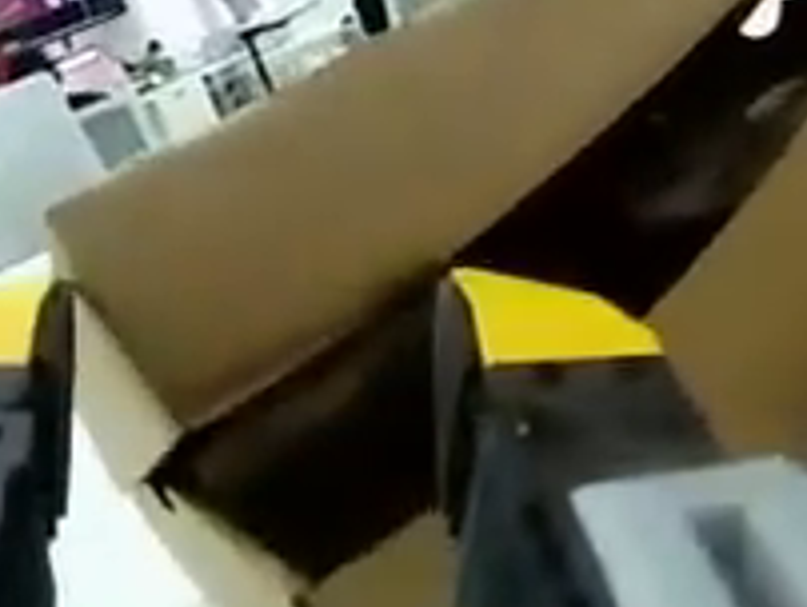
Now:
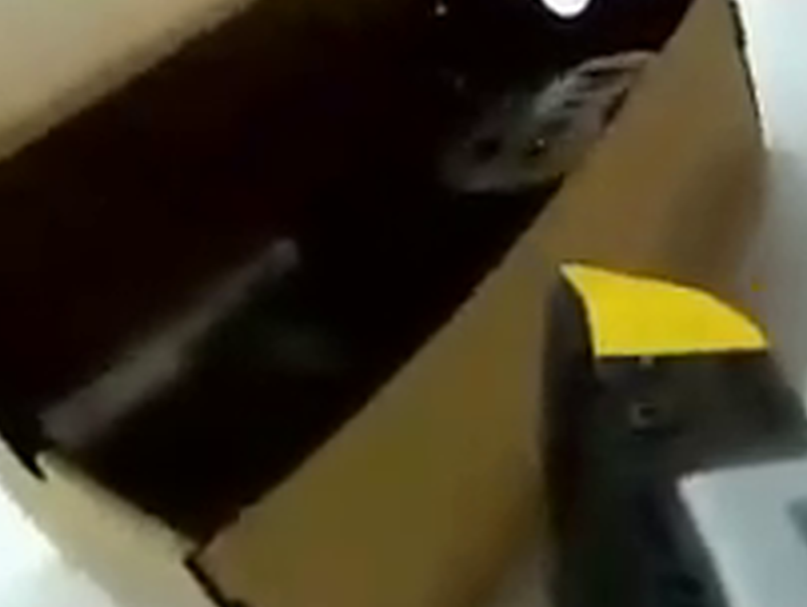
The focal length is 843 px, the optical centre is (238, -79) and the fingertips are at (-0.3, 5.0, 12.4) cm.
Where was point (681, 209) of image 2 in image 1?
out of view
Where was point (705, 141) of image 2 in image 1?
out of view
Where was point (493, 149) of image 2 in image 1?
[679, 179]
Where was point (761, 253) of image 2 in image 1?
out of view
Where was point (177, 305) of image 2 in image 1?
[347, 346]
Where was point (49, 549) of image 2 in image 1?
[194, 592]
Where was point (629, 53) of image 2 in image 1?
out of view
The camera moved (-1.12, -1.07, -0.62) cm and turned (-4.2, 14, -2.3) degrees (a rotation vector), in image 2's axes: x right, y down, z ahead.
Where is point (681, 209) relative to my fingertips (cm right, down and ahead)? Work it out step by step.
Same point in image 1: out of view, so can't triangulate
Estimated depth ≈ 24.0 cm
Right of the camera ≈ 14.7 cm
Down from the camera ≈ 9.6 cm
Offset = (right, down, depth) - fingertips = (14.7, 9.6, 24.0) - (-0.3, 5.0, 12.4) = (15.0, 4.6, 11.6) cm
Between the fingers? no
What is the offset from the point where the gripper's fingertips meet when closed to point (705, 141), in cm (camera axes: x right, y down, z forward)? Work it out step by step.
Same point in image 1: out of view, so can't triangulate
Estimated depth ≈ 25.9 cm
Right of the camera ≈ 16.6 cm
Down from the camera ≈ 7.8 cm
Offset = (right, down, depth) - fingertips = (16.6, 7.8, 25.9) - (-0.3, 5.0, 12.4) = (16.9, 2.8, 13.5) cm
Between the fingers? no
